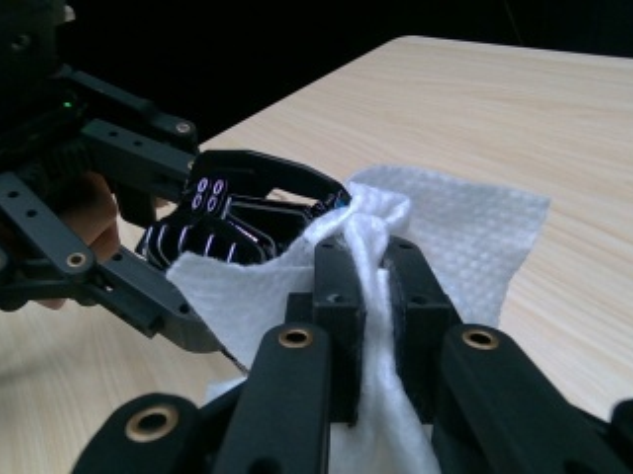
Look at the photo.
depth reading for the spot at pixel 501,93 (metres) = 0.416
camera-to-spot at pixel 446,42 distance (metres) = 0.553
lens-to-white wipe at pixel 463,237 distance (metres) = 0.109
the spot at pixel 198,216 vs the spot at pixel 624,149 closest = spot at pixel 198,216
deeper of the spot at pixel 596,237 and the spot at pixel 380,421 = spot at pixel 596,237
